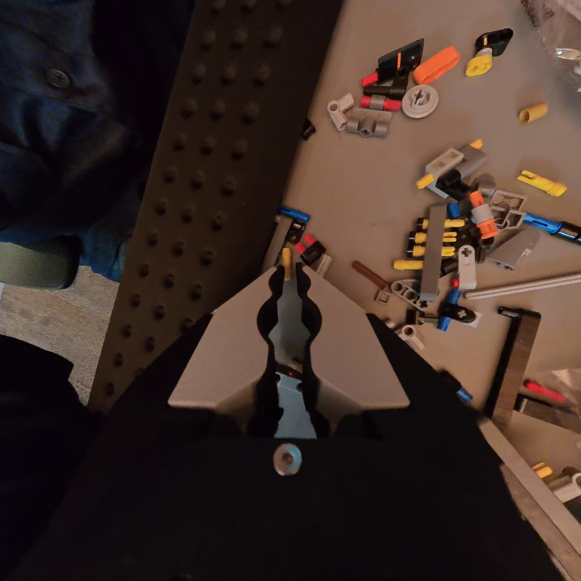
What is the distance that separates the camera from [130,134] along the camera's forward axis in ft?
0.722

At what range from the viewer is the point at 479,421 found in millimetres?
121

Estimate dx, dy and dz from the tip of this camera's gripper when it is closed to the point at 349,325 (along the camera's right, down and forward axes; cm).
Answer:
(2.1, 2.8, -6.3)

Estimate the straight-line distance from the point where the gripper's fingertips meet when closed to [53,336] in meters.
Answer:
1.520

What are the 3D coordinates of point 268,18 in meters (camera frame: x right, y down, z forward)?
(-0.013, -0.158, 0.142)

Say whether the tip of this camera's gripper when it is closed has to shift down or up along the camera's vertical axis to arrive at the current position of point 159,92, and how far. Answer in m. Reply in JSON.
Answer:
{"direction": "up", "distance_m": 0.188}

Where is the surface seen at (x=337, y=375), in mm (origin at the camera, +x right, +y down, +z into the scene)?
(14, 25, 71)

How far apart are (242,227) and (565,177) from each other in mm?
174

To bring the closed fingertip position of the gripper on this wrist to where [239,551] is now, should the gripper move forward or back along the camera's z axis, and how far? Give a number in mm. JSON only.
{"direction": "back", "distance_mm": 114}

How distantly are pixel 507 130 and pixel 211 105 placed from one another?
0.170 metres

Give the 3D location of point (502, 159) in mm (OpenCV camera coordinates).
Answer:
(116, -72, 134)

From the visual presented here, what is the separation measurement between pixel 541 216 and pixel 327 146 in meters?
0.125

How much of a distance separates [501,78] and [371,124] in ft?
0.235

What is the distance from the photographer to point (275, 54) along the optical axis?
5.54 inches

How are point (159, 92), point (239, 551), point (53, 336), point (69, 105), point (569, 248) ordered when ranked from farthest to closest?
point (53, 336) > point (159, 92) > point (69, 105) > point (569, 248) > point (239, 551)

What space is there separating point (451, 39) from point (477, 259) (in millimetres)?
129

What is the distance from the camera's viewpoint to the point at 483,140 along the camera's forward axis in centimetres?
13.6

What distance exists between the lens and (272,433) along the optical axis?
0.520 feet

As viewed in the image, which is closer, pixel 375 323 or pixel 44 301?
pixel 375 323

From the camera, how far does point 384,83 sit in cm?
14.9

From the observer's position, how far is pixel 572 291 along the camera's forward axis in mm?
125

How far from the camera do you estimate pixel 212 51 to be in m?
0.154

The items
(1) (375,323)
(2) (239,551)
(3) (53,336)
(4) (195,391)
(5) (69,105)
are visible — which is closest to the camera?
(2) (239,551)

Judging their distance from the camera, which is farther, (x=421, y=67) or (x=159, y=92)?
(x=159, y=92)

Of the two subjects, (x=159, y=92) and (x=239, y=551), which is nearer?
(x=239, y=551)

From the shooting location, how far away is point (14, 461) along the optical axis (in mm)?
131

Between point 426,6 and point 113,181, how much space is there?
0.292 meters
